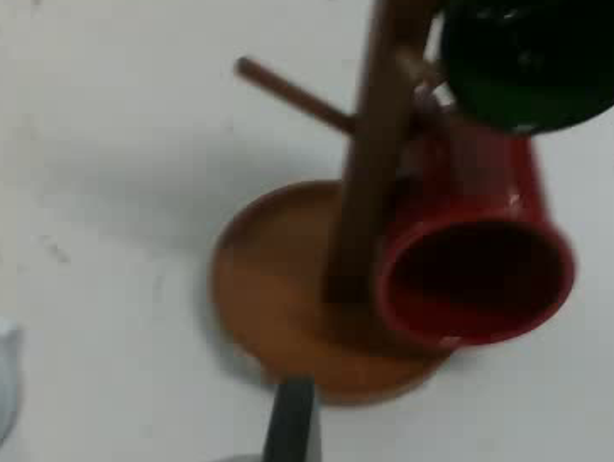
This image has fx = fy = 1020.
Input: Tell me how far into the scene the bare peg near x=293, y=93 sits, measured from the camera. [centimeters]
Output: approximately 44.3 centimeters
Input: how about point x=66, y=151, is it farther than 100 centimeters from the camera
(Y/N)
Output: N
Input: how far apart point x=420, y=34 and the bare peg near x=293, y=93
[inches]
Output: approximately 2.5 inches
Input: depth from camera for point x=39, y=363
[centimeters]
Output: approximately 53.4 centimeters
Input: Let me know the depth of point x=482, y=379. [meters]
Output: approximately 0.559 meters
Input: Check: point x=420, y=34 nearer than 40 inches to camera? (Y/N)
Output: Y
